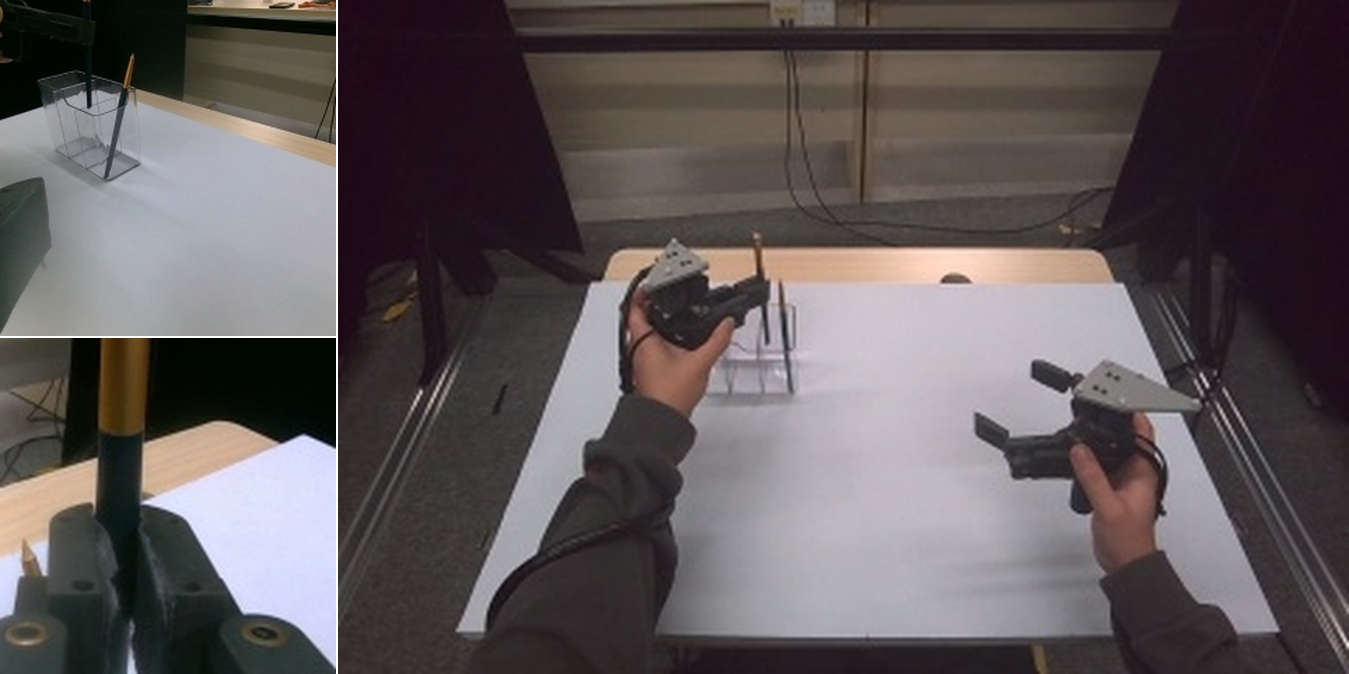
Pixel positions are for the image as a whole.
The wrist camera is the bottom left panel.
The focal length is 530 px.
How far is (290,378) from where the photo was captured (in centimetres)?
130.4

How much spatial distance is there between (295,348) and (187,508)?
3.066 ft

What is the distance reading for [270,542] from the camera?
0.434m

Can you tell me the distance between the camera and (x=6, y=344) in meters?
1.661

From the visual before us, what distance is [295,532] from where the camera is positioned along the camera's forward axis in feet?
1.490

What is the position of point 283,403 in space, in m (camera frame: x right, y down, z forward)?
(0.261, -0.243, 1.335)

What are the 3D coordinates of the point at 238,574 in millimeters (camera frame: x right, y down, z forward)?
(47, 48, 389)

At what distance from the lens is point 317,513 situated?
0.491m

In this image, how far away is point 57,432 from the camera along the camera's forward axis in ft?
7.084

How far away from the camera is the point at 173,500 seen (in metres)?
0.455

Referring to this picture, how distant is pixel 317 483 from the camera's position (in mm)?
539

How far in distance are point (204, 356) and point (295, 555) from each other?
111.1 cm
